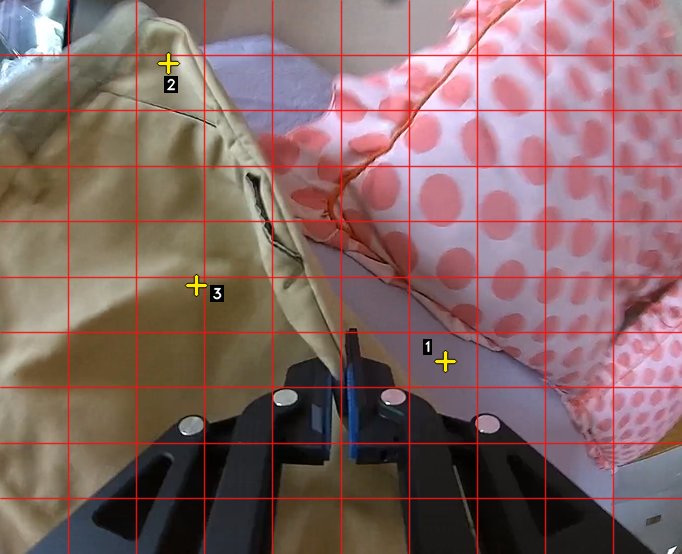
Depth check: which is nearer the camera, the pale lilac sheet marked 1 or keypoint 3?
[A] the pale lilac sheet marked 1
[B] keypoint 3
B
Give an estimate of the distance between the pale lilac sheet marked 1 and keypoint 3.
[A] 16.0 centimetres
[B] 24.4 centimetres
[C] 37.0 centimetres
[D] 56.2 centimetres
A
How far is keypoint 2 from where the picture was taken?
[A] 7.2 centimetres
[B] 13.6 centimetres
B
